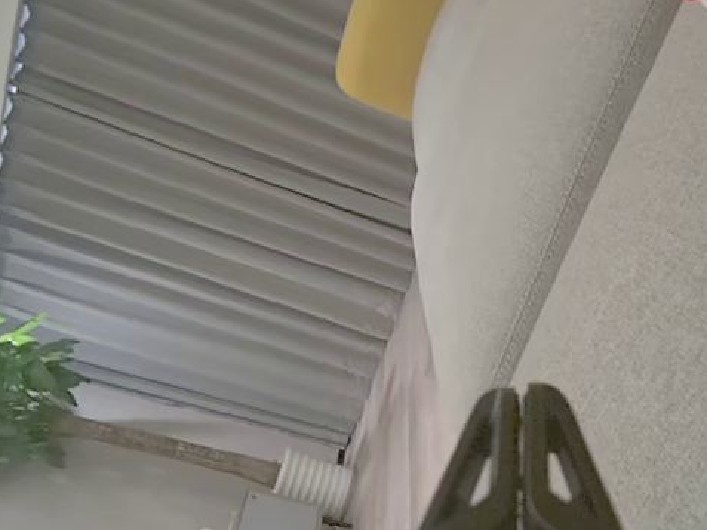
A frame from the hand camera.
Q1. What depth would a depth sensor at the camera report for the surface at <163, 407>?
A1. Somewhere near 4.2 meters.

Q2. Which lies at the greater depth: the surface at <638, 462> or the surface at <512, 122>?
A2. The surface at <512, 122>, it's more distant.

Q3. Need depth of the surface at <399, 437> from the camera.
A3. That's 2.8 meters.

